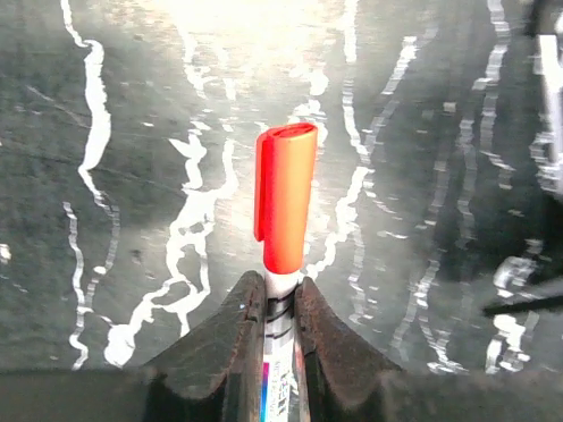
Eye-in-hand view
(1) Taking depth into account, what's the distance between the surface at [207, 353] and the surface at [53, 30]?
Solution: They're about 5.8 inches apart.
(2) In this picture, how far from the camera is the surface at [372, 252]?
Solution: Its depth is about 9.8 inches.
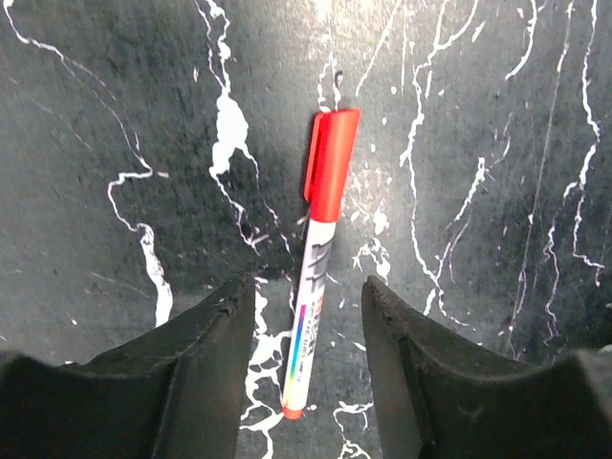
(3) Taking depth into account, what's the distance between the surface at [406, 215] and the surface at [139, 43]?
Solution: They're about 4.5 inches apart.
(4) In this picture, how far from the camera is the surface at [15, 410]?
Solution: Its depth is about 1.3 inches.
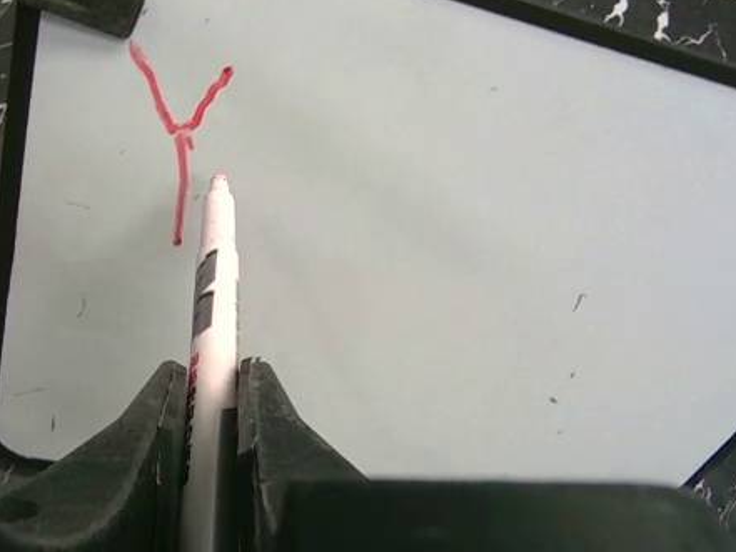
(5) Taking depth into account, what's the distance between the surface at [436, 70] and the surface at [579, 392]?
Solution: They're about 5.9 inches apart.
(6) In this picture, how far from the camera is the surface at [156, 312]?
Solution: Its depth is about 9.4 inches.
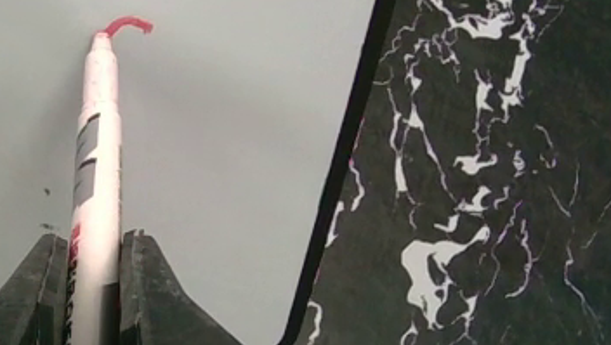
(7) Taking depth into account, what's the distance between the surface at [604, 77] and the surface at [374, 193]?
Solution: They're about 6.1 inches apart.
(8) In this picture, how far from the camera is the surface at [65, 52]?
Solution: Its depth is about 7.1 inches.
